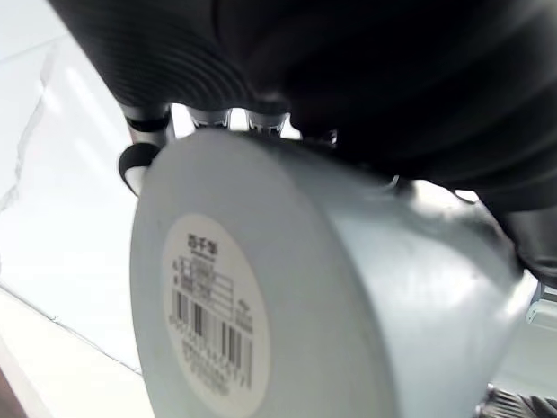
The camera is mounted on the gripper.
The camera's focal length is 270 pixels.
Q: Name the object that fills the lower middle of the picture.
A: It is a silvery-grey, round container, like a cup, with its flat base facing the camera.
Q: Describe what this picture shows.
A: Black gripper parts are close to a silvery-grey cup-like container with an oval sticker on its base, in front of a white marbled surface.
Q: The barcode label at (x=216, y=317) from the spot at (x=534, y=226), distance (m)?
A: 0.09 m
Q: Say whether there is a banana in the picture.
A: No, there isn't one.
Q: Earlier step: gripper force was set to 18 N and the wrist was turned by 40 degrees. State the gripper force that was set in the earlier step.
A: 18 N
